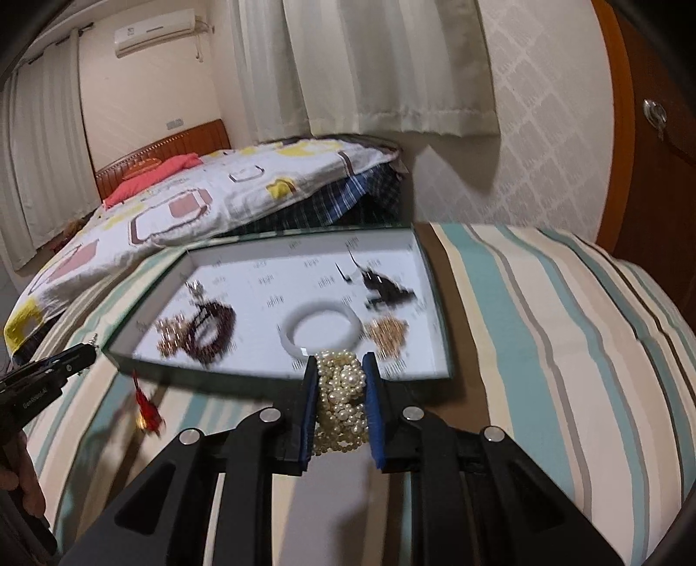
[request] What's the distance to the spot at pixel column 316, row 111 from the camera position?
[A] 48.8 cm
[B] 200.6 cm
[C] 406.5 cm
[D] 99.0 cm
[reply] D
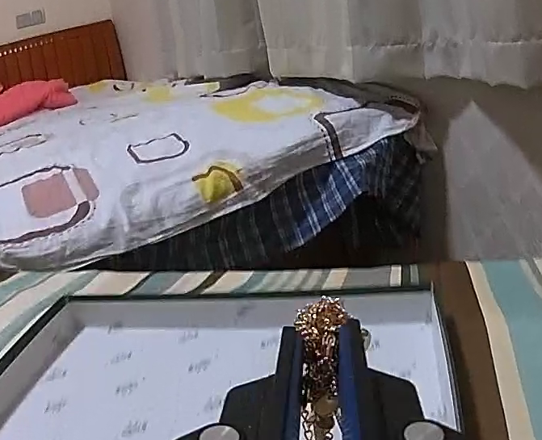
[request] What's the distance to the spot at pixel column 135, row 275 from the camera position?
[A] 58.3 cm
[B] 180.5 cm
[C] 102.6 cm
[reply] A
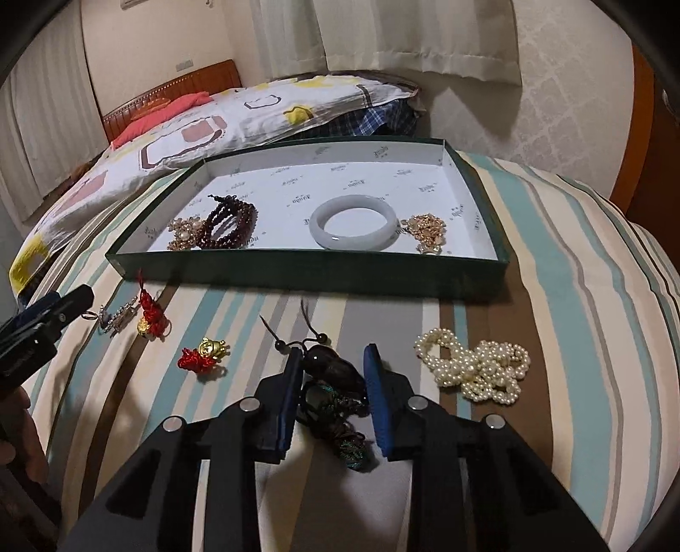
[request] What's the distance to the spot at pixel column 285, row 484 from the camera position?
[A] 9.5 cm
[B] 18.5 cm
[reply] A
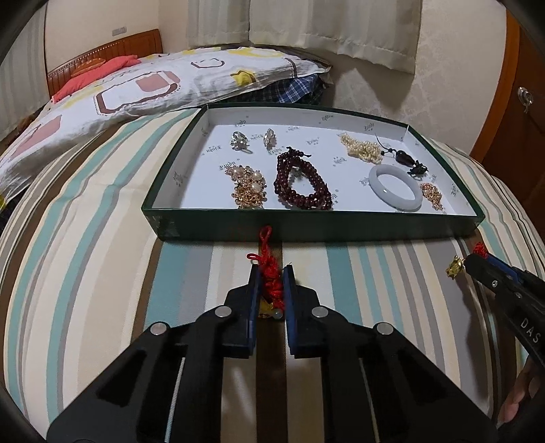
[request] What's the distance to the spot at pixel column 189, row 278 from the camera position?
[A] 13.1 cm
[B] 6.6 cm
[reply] A
